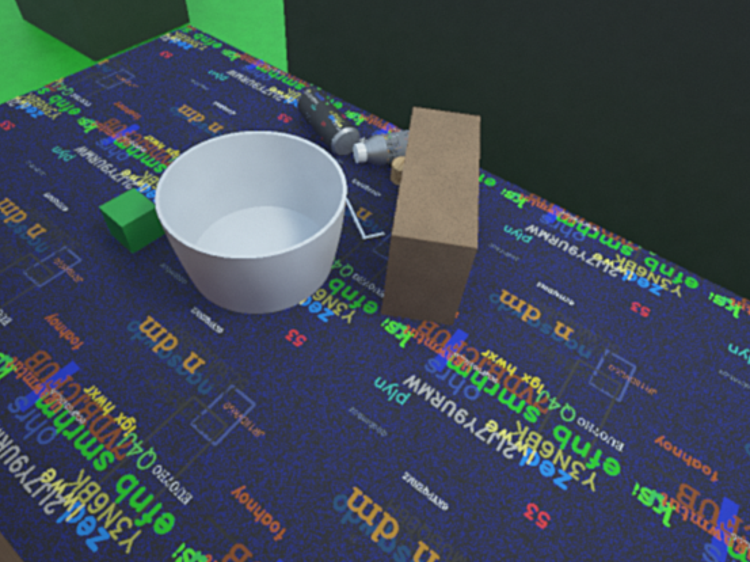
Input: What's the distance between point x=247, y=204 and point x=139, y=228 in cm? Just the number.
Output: 15
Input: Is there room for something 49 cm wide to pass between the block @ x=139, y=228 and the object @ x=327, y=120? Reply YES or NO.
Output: NO
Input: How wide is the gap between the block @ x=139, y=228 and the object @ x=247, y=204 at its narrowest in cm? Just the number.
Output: 4
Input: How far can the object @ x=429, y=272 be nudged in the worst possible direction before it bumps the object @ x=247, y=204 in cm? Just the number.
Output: 6
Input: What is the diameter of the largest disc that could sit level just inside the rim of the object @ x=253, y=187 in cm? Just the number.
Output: 21
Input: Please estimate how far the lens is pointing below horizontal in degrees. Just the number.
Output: 52
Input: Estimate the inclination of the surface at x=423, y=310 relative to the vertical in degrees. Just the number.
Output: 0
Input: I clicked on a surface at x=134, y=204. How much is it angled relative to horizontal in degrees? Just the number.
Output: 0
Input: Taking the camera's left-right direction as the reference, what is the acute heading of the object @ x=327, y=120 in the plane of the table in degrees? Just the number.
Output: 59
